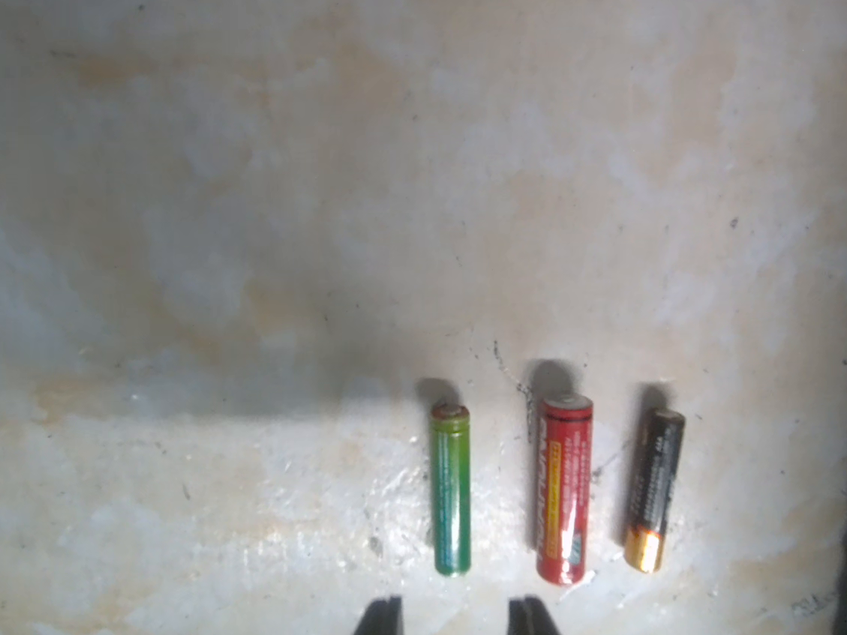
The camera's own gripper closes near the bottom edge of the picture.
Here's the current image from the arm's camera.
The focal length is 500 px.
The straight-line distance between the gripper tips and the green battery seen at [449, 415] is 4.6 cm.
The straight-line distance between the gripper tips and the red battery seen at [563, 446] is 4.7 cm.
